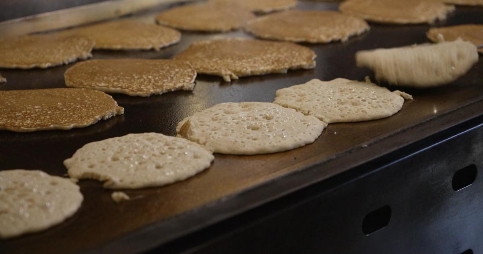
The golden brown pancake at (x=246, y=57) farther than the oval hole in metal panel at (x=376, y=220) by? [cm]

15.6 centimetres behind.

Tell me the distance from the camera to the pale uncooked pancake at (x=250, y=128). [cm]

62.1 centimetres, roughly.

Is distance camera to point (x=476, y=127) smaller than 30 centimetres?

No.

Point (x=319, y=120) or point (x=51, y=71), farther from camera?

I'd go with point (x=51, y=71).

